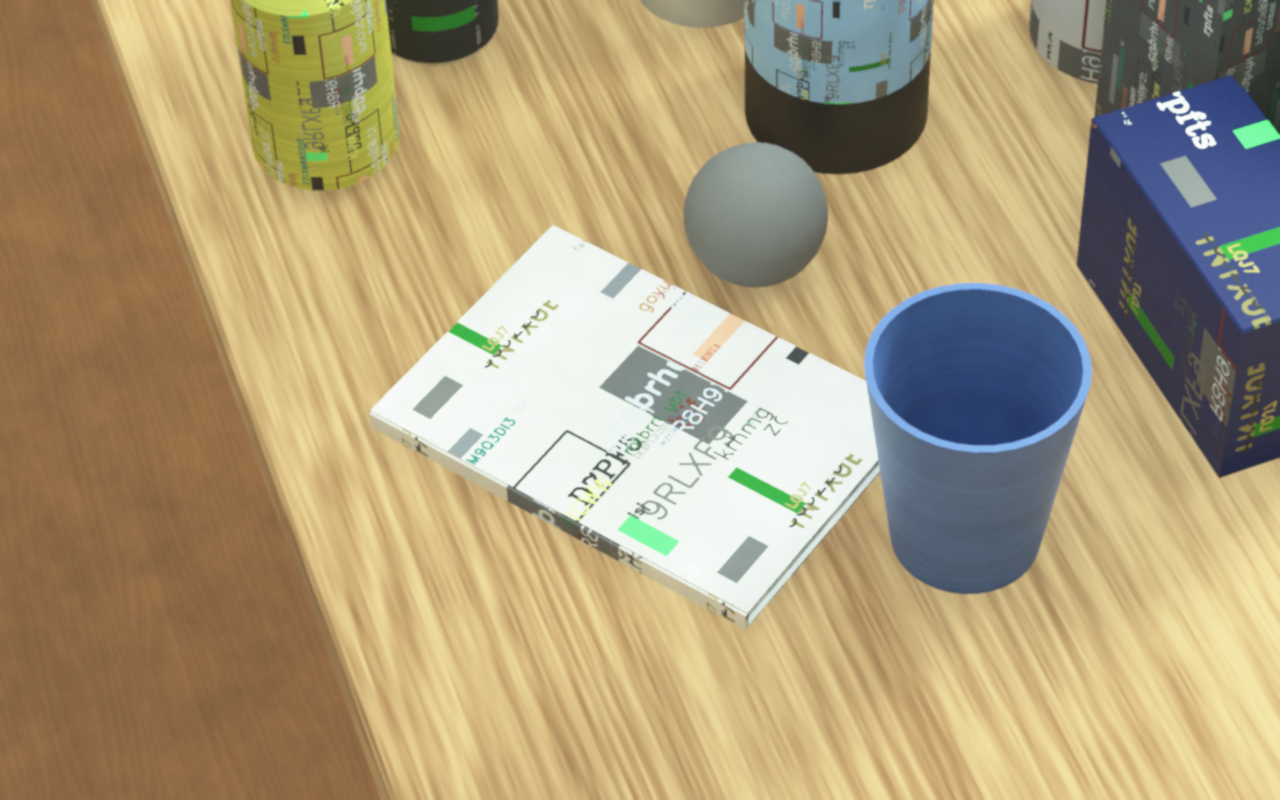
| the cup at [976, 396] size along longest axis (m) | 0.1 |
